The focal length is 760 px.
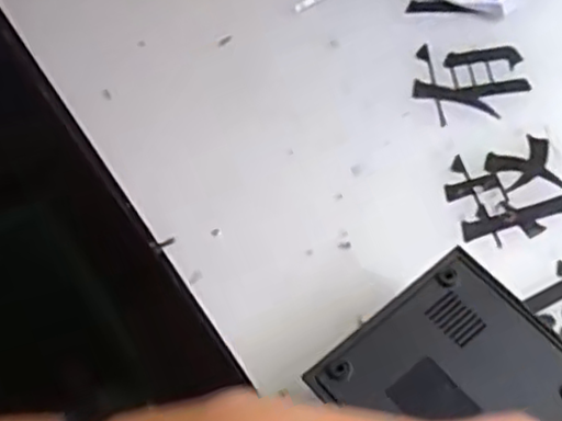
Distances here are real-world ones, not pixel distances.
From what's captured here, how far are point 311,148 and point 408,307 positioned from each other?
0.547 feet

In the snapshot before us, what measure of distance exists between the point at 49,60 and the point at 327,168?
0.223m

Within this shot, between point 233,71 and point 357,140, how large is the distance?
4.46 inches

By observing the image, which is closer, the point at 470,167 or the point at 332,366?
the point at 332,366

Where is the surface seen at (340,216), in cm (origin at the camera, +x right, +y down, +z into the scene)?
(3.8, 0.4, 47.9)

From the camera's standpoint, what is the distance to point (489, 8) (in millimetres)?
547

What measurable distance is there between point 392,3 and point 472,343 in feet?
0.988

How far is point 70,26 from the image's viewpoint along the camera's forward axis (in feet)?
2.010

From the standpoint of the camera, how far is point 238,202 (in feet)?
1.640

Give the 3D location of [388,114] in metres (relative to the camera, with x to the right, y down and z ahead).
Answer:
(0.073, -0.064, 0.511)

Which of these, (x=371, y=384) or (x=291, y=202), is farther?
(x=291, y=202)

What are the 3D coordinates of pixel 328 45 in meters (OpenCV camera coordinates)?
(0.036, -0.118, 0.562)

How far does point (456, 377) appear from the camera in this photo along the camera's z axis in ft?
1.159

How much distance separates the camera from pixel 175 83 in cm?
56.5

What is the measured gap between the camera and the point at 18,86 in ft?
3.075

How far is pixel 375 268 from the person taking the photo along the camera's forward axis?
462mm

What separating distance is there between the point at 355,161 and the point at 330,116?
39 mm

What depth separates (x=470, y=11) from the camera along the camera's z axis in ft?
1.811

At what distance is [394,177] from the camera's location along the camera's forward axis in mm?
488

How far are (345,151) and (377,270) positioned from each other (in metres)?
0.087
